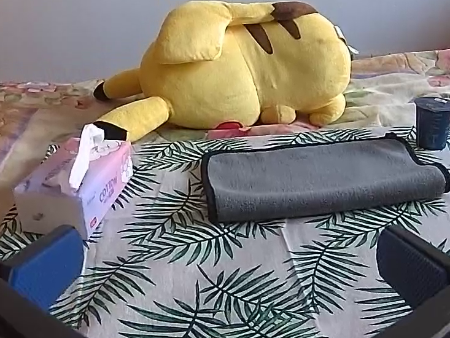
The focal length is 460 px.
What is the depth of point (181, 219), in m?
0.498
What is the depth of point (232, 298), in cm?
37.2
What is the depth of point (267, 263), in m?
0.415
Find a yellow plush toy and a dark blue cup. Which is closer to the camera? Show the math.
Yellow plush toy: at (248, 73), depth ≈ 79.0 cm
Dark blue cup: at (433, 123), depth ≈ 62.6 cm
Comparison: 62.6 < 79.0
Closer to the camera: dark blue cup
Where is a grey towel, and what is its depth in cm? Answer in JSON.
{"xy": [321, 180], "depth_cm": 54.4}
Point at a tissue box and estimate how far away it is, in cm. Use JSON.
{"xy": [78, 196], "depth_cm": 43.9}
